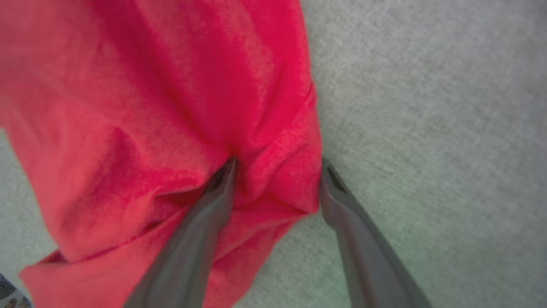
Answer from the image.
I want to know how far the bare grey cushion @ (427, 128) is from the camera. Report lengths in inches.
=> 3.3 in, roughly.
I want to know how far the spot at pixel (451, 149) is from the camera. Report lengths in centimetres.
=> Depth: 8.3 cm.
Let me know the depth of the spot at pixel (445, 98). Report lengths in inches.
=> Depth: 3.2 in.
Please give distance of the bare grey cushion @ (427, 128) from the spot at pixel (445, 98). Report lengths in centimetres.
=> Roughly 1.4 cm in a straight line.
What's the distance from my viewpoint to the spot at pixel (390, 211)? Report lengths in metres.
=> I'd estimate 0.086 m.
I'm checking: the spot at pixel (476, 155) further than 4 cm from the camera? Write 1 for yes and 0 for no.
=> 1
